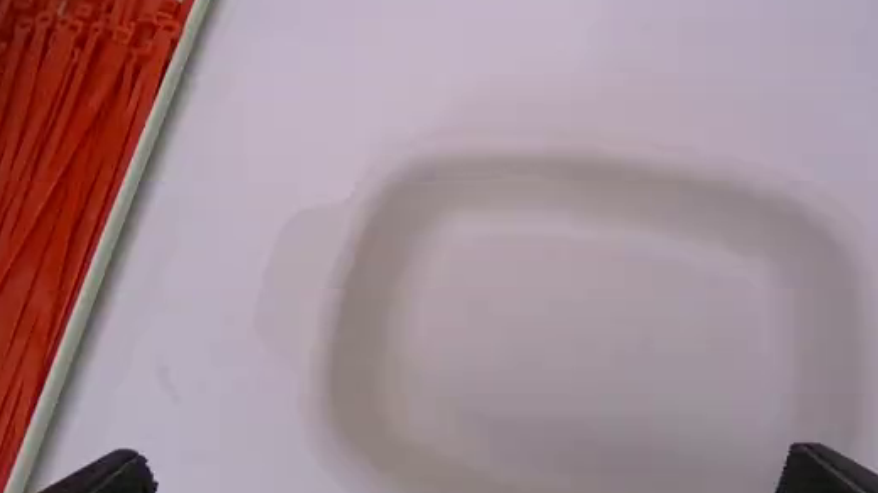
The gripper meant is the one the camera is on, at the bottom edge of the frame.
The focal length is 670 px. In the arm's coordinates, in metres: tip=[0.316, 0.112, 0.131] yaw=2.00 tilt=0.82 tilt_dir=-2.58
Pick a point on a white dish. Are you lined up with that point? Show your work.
White dish: at (598, 176)
Spot straight below the gripper: (534, 487)
Gap right in the picture: about 0.031 m
Gap up in the picture: about 0.111 m
Picture right, in the arm's axes = (cos(yaw), sin(yaw)) = (cos(2.00), sin(2.00)) = (-0.416, 0.909)
Picture up, in the arm's axes = (-sin(yaw), cos(yaw)) = (-0.909, -0.416)
Move = gap right * picture right + gap up * picture up = 0.031 * (-0.416, 0.909) + 0.111 * (-0.909, -0.416) = (-0.114, -0.018) m
New position = tip + move = (0.316, 0.112) + (-0.114, -0.018) = (0.202, 0.094) m
Length of the move = sqrt((-0.114)^2 + (-0.018)^2) = 0.115 m
Lined up (within 0.02 m)? 0.115 >= 0.02, so no
